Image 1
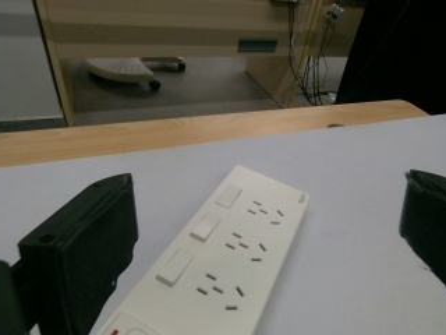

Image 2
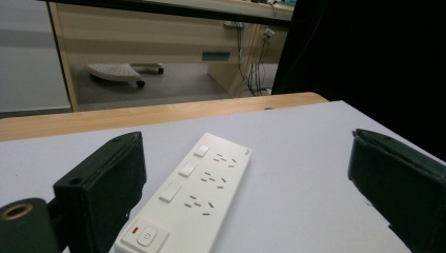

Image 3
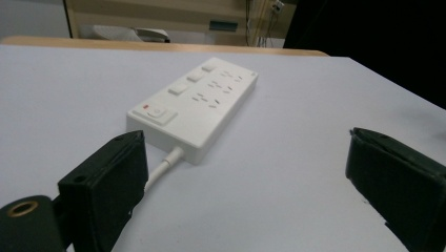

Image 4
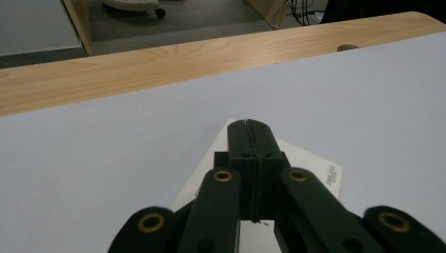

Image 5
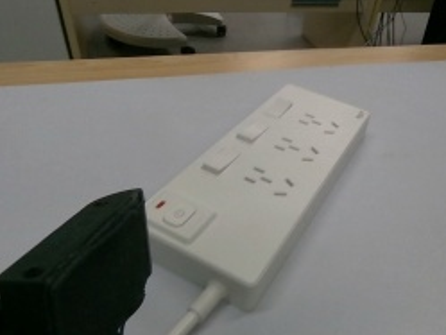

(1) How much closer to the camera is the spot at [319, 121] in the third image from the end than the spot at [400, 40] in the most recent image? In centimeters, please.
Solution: 139.1 cm
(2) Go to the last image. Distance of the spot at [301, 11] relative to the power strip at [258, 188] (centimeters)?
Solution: approx. 151.9 cm
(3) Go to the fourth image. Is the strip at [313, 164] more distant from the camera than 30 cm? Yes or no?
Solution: no
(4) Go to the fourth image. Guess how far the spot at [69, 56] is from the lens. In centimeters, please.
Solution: approx. 118.9 cm
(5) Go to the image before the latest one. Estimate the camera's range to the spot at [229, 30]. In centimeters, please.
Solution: approx. 154.3 cm
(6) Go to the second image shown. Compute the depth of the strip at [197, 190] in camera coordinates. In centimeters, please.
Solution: approx. 28.2 cm
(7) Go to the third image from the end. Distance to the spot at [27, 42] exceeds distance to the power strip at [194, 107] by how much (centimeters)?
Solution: approx. 12.4 cm
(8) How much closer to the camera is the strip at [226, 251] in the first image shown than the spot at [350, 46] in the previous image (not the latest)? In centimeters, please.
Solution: 9.9 cm
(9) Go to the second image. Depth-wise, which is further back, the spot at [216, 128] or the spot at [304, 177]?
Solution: the spot at [216, 128]
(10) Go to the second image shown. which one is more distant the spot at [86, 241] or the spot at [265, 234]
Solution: the spot at [265, 234]
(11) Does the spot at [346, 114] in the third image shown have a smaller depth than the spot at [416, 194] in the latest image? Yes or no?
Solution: no
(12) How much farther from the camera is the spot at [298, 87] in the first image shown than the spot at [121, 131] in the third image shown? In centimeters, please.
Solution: 153.4 cm
